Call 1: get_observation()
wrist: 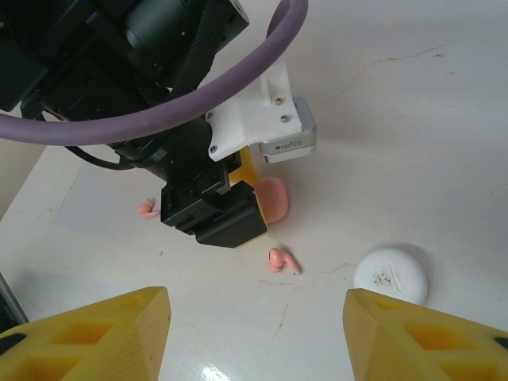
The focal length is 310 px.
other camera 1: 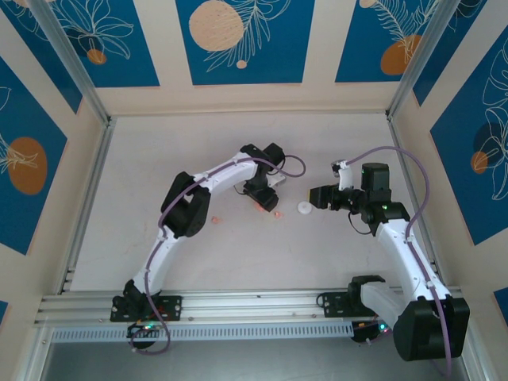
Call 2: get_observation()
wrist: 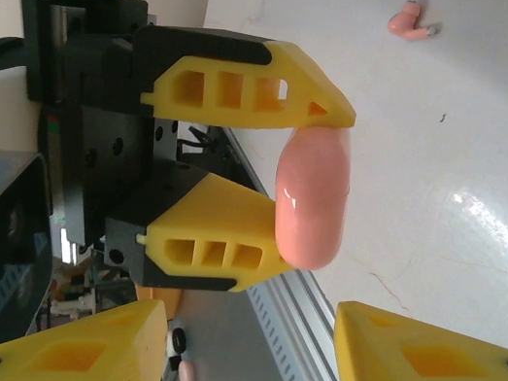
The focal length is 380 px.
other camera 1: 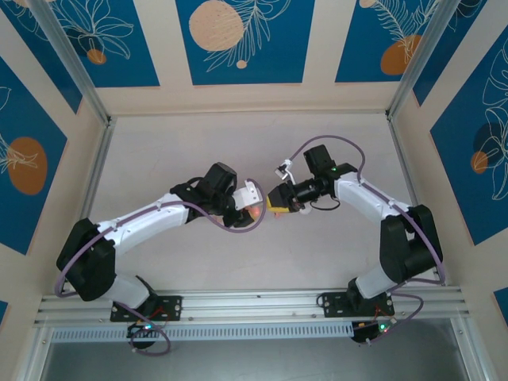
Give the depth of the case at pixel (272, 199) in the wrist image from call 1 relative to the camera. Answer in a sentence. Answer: It's roughly 297 millimeters from the lens.
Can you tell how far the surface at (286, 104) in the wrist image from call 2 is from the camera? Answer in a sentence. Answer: That's 114 millimeters.
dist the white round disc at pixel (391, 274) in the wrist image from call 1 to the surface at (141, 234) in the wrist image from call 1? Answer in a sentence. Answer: They're about 302 millimeters apart.
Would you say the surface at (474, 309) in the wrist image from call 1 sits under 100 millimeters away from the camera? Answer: No.
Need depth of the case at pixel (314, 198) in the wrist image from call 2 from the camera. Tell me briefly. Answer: Depth: 106 millimeters.
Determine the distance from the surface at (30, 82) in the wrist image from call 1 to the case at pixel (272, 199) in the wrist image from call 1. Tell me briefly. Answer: Around 204 millimeters.
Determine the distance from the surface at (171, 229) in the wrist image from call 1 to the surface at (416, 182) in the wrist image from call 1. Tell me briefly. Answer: About 268 millimeters apart.
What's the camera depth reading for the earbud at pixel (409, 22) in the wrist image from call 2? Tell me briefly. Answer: Maybe 244 millimeters.
